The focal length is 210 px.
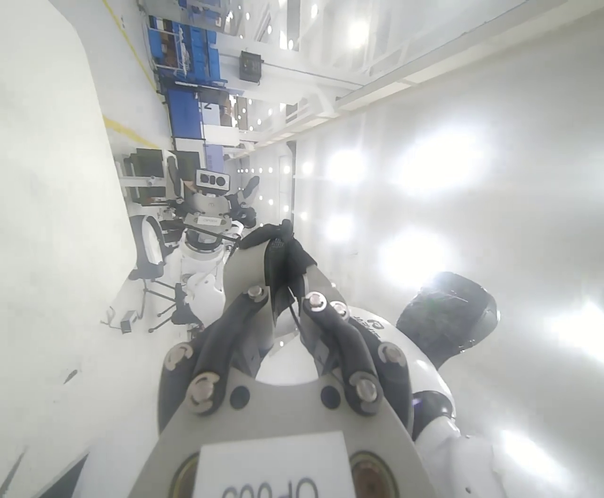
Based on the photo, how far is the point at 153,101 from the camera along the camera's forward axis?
13.567 ft

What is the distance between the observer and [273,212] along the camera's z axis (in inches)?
281.29

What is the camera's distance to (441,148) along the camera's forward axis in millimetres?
3337

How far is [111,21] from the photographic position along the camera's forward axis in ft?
8.21

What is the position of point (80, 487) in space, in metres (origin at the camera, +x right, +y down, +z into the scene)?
(-0.295, 0.338, 0.295)

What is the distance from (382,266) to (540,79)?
3.32m

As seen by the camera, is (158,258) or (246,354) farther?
(158,258)

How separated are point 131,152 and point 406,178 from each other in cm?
437.6

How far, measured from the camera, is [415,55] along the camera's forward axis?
3.41 m

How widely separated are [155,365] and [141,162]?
263.3 centimetres

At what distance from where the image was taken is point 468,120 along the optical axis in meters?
2.98

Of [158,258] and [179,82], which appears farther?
[179,82]

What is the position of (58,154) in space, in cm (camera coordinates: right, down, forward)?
(-41.5, -16.5, 37.7)

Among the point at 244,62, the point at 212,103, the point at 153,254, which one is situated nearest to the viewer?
the point at 153,254

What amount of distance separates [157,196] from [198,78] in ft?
12.65

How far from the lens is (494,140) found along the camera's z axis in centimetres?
273.0

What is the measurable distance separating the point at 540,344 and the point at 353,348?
13.486 ft

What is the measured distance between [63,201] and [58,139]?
114mm

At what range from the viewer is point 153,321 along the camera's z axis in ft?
9.83

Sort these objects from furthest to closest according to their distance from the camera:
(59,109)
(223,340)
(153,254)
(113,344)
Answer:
1. (153,254)
2. (113,344)
3. (59,109)
4. (223,340)

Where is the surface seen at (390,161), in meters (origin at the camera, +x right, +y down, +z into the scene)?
(1.983, -1.718, 4.190)

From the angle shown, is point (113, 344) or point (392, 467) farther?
point (113, 344)

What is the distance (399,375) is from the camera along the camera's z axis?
68 mm
